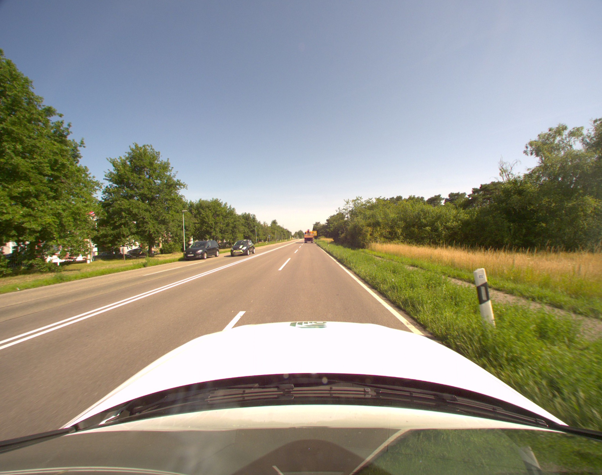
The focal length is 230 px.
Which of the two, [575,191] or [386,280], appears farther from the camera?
[575,191]

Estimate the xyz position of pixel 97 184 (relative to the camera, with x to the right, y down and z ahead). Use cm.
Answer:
(-2268, -550, 2454)

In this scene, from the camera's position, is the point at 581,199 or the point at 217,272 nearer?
the point at 217,272

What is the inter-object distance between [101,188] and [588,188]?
152 feet

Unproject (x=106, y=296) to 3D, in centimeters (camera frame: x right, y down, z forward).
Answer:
(-564, 169, 639)

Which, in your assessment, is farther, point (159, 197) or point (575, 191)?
point (159, 197)

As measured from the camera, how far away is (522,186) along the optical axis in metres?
18.0

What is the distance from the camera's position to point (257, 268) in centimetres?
1140

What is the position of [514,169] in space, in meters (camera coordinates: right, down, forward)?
(21.36, -6.69, 23.02)

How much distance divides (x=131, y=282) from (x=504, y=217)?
81.9 ft

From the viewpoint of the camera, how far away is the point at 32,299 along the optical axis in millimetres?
6785

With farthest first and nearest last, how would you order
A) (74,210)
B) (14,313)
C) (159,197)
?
1. (159,197)
2. (74,210)
3. (14,313)

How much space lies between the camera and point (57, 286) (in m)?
9.33

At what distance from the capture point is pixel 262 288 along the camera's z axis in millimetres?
6842

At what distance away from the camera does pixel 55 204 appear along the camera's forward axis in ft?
51.5

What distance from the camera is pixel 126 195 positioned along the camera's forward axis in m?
26.3

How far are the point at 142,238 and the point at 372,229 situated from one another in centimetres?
2595

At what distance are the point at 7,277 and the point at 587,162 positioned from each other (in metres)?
38.7

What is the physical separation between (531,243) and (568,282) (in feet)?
55.1

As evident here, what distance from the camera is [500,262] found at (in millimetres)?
7729

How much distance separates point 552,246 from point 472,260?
14.5 meters

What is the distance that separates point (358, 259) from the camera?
11.9m

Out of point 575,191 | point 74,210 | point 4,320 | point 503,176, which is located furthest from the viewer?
point 503,176
